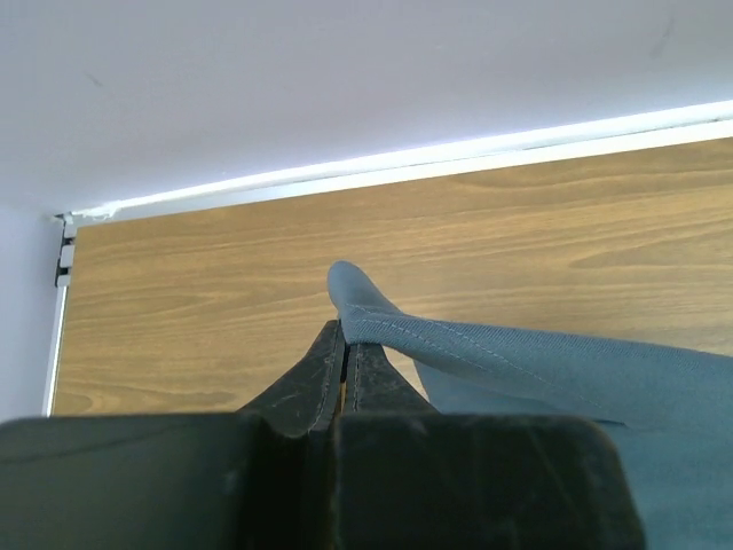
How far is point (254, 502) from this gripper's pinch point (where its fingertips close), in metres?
0.11

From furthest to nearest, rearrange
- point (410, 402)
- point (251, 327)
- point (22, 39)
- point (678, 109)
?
point (251, 327) > point (678, 109) > point (22, 39) > point (410, 402)

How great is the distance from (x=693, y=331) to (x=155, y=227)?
1.304 ft

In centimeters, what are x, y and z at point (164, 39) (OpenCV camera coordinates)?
(-9.8, -11.5, 21.1)

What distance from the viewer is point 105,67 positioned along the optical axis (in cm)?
23.0

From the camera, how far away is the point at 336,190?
335 millimetres

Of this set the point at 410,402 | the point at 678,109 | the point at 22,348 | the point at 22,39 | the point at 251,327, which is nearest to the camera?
the point at 410,402

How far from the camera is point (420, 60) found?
0.23 meters

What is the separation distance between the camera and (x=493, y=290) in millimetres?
285

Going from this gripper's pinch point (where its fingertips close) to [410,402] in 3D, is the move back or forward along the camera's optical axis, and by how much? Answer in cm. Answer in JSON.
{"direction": "back", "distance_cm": 6.7}

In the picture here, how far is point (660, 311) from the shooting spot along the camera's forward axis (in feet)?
0.83

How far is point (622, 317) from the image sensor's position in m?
0.26

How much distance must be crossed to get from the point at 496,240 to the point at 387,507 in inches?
10.88

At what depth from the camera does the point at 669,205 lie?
263 mm

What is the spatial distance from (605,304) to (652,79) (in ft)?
0.41

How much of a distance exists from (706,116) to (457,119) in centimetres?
14.7

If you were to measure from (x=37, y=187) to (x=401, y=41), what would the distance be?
33.9 centimetres

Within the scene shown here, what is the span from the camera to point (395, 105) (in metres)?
0.27

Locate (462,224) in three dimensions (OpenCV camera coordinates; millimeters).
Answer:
(62, -38, 300)

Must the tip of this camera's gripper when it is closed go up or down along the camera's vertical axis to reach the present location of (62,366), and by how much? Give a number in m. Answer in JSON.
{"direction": "down", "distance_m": 0.057}

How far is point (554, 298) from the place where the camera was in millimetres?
273

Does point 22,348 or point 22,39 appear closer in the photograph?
point 22,39

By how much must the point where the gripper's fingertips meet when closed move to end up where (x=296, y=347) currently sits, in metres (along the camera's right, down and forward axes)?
(-0.047, 0.031, 0.170)

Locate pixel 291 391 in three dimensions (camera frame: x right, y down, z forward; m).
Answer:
(-0.015, 0.021, 0.087)

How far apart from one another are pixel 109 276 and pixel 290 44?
280mm

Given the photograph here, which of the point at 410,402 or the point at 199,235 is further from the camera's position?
the point at 199,235

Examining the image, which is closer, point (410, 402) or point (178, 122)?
point (410, 402)
